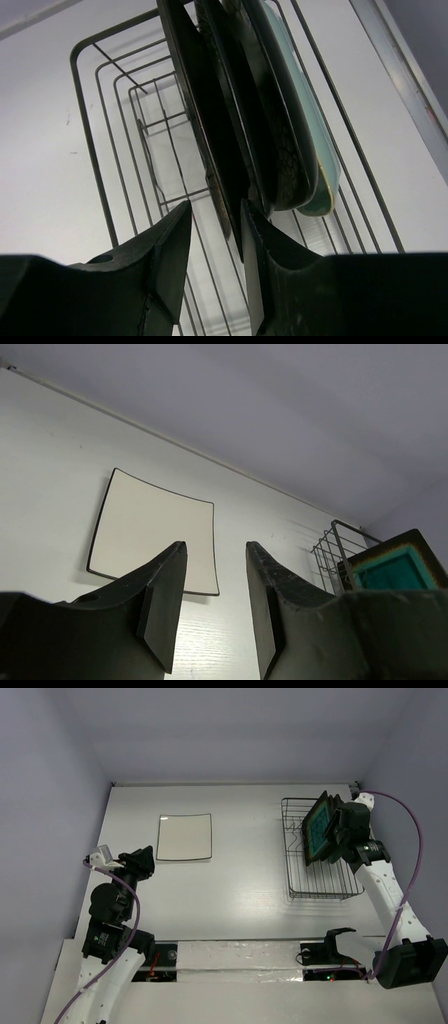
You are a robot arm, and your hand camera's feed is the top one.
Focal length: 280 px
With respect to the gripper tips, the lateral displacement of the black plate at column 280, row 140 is 0.04 metres right.
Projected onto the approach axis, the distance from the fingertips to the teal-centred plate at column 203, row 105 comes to 0.05 metres.
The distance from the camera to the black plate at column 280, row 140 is 0.17 metres.
